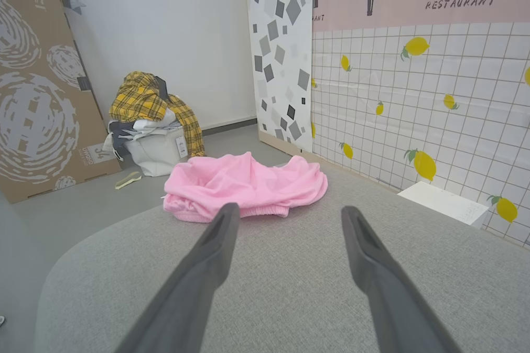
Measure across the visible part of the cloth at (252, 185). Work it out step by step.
Real span: about 25.5 cm
Edges: (165, 191), (326, 180)
Span in the image = sqrt((326 - 165)^2 + (191 - 180)^2) = 161 px
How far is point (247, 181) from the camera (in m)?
0.379
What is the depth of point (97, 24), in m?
1.321
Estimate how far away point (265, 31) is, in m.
1.282
